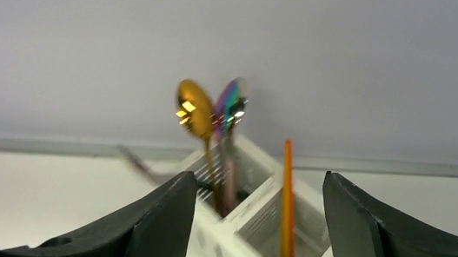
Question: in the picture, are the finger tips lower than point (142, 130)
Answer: Yes.

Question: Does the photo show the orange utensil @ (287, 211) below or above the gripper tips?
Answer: Below.

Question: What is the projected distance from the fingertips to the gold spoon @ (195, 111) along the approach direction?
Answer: Approximately 0.175 metres.

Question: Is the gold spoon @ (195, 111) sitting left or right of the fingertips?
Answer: Left.

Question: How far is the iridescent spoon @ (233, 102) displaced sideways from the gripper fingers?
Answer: 0.028 metres to the left.

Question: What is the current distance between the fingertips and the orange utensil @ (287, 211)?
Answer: Approximately 0.211 metres.

